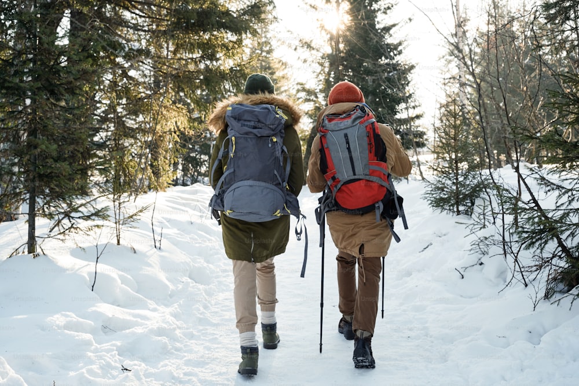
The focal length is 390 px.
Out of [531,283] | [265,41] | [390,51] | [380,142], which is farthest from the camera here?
[390,51]

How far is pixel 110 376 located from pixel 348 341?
81.7 inches

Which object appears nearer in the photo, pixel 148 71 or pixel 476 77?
pixel 476 77

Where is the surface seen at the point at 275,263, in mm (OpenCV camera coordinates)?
(-241, 1241, 6988)

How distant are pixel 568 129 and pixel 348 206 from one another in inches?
99.5

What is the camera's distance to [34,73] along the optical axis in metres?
4.70

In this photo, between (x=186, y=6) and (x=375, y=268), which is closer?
(x=375, y=268)

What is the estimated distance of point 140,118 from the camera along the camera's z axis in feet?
34.8

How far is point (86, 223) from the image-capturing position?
6.79 meters

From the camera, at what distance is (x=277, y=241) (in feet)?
11.3

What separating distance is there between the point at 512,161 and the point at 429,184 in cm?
330

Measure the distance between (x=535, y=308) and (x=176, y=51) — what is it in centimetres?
839

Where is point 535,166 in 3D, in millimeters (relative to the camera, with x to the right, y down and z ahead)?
(2880, -312, 4625)

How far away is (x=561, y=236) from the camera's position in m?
3.98

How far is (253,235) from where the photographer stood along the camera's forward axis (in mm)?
3338

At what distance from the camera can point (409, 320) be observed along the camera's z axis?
4164 millimetres

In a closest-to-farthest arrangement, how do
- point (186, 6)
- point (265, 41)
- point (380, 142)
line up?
1. point (380, 142)
2. point (186, 6)
3. point (265, 41)

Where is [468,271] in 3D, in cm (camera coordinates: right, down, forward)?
(220, 97, 486)

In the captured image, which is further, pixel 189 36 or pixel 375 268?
pixel 189 36

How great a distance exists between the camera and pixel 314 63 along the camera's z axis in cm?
1998

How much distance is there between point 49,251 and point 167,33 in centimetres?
546

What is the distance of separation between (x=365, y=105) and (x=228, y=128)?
47.2 inches

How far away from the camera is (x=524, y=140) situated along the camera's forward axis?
3303mm
